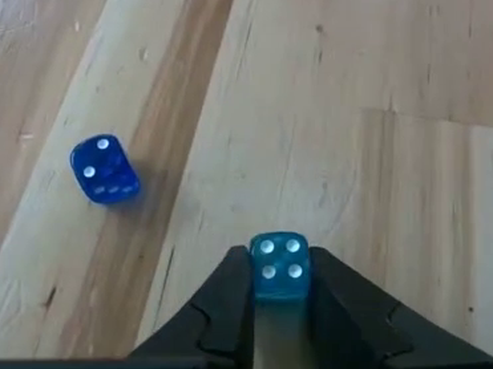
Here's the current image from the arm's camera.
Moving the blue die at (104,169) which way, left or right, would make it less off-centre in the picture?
Right
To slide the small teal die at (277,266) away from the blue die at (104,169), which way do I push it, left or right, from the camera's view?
Right
